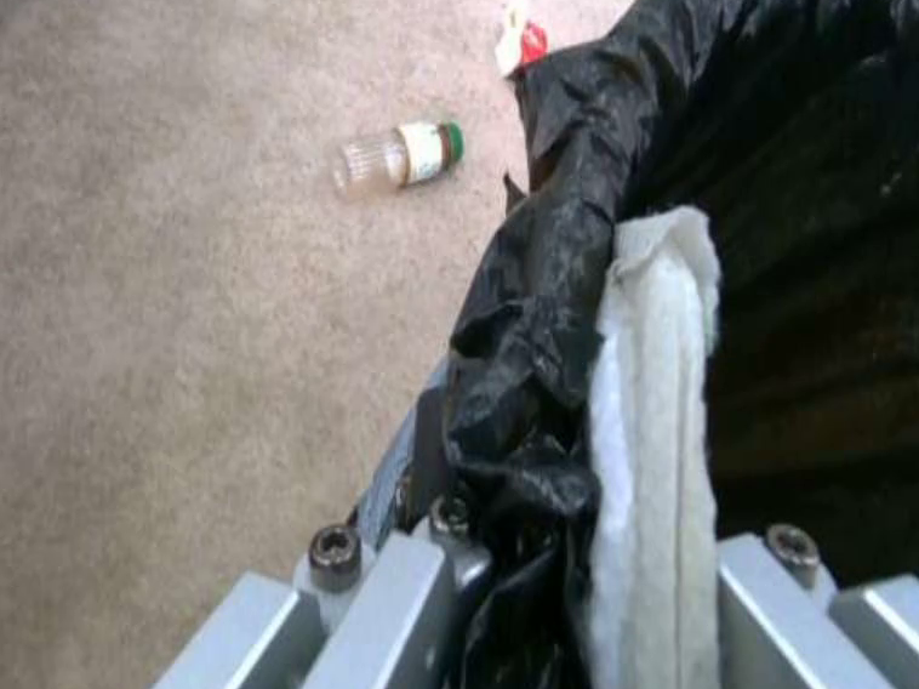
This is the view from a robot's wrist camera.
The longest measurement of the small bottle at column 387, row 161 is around 16.3 cm.
